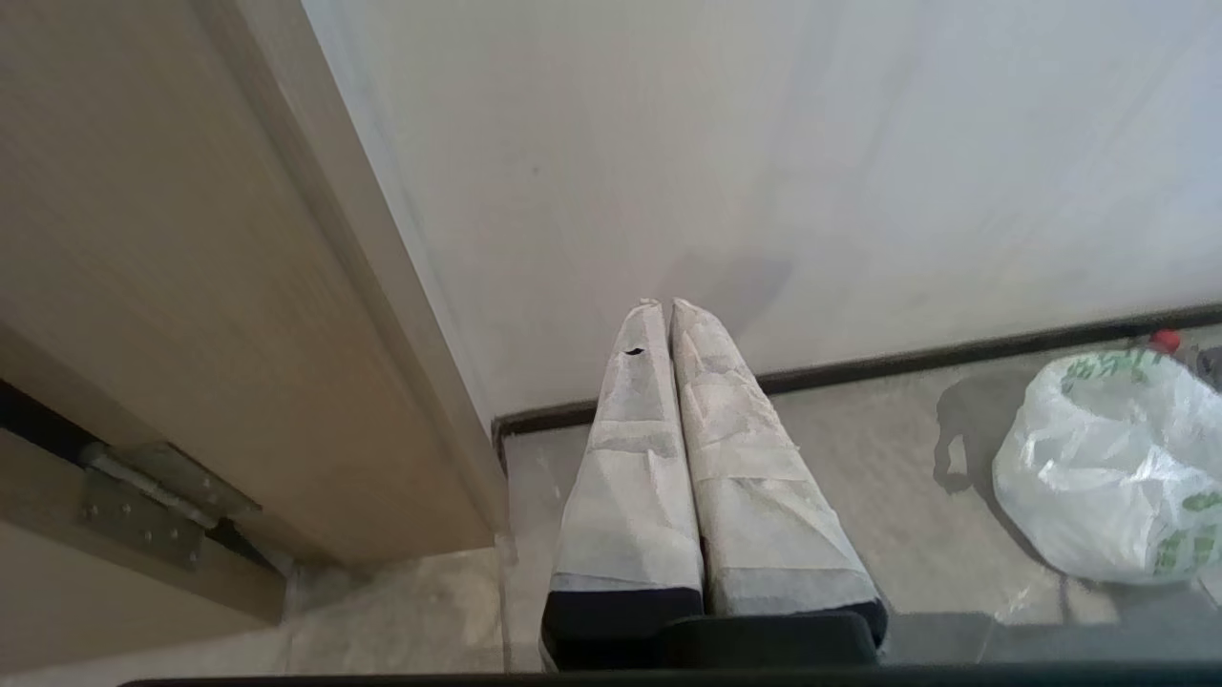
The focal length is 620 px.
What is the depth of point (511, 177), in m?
0.513
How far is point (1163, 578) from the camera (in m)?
0.660
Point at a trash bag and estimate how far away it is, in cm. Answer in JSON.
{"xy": [1109, 456], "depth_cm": 62.3}
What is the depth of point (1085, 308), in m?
0.853
